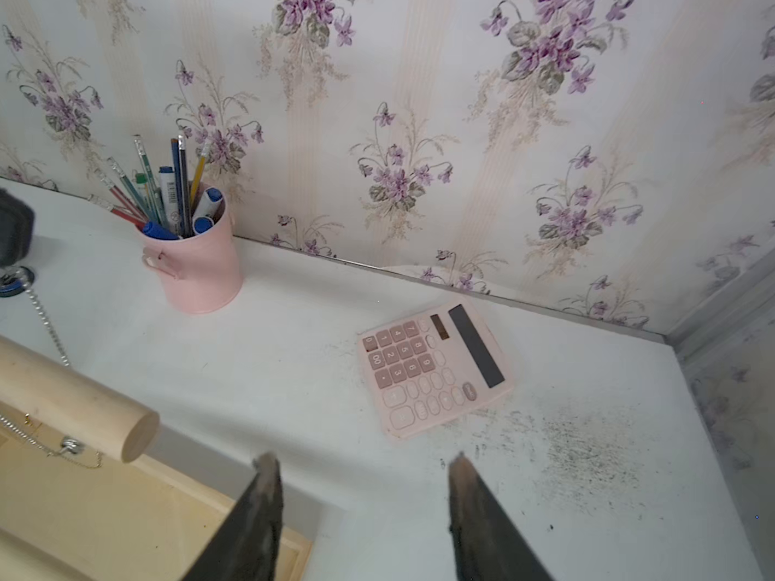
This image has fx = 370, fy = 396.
1. Which way is the pink calculator, left or right of the gripper jaws? Answer in a sentence.
It's right for the pink calculator.
2. Do I correct left or right to get aligned with the pink pen cup? Tell me briefly.
Left.
3. What advance is still needed to bring the fingertips level with the pink pen cup? [inches] Answer in a sentence.
It's 11.1in.
4. What's the approach-axis offset to the pink calculator from the fingertips? [inches] Tell me briefly.
About 10.5in along the axis.
